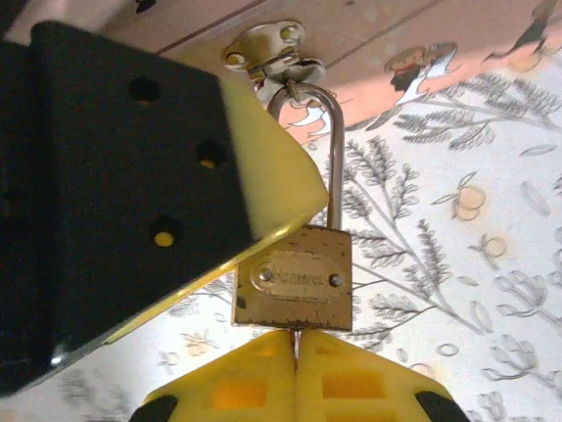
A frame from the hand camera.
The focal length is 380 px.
From this vantage point, how far off is the pink box @ (x=396, y=29) in inches? about 4.3 inches
how far away is the pink box @ (x=396, y=29) from the clasp @ (x=269, y=50)
Report lengths in inches. about 1.5 inches
Does the spot at (x=421, y=243) lie farther from the camera than the clasp @ (x=269, y=50)? Return a boolean. true
the depth at the small brass padlock @ (x=295, y=279) in inches? about 3.6 inches
Which is at less depth: the spot at (x=102, y=82) or the spot at (x=403, y=260)? the spot at (x=102, y=82)
From this vantage point, how far off is the spot at (x=472, y=221) in inches? about 5.7 inches
Which is farther away in this picture, the spot at (x=357, y=325) or the spot at (x=328, y=295)? the spot at (x=357, y=325)
How far from the camera would you say the spot at (x=318, y=391) is in inches? about 2.5 inches
